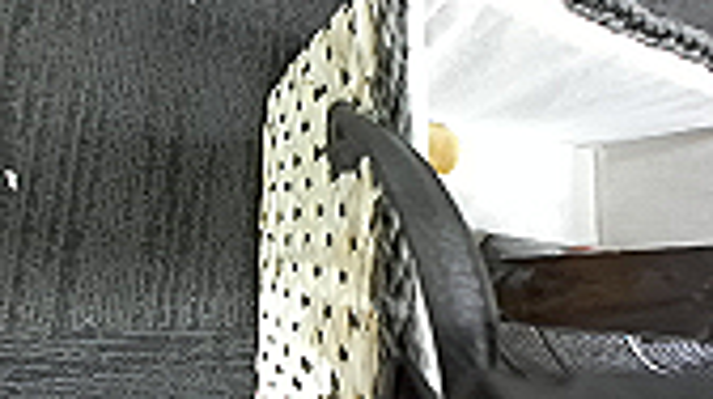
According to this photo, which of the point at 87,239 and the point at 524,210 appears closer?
the point at 87,239

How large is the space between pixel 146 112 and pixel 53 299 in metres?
0.135

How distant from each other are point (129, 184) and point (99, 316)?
8.8 centimetres

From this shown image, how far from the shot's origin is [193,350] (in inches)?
10.59

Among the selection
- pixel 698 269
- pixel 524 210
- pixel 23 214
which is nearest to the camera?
pixel 698 269

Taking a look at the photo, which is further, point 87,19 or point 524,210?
point 524,210

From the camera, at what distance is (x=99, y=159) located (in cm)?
25.2

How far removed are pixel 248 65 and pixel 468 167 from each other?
0.215 metres

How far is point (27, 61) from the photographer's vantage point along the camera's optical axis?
23.9 cm

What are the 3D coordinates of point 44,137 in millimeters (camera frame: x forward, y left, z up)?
(240, 195, 46)

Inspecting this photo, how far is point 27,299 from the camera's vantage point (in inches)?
9.10

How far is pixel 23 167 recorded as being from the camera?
0.235 metres

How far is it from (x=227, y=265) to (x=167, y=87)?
136 millimetres

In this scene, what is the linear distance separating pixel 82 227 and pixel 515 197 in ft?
1.201

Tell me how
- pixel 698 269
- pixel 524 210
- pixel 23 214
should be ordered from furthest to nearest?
pixel 524 210, pixel 23 214, pixel 698 269

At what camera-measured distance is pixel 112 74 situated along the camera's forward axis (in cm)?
25.9

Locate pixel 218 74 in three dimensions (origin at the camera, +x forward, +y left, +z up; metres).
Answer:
(0.289, 0.101, 0.104)

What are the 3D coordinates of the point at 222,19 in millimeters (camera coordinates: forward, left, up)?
(294, 100, 148)

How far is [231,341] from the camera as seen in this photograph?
280 millimetres

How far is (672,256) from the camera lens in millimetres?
176

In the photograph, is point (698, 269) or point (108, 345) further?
point (108, 345)

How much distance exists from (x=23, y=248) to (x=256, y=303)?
14.9 centimetres

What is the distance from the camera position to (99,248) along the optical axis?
249 millimetres
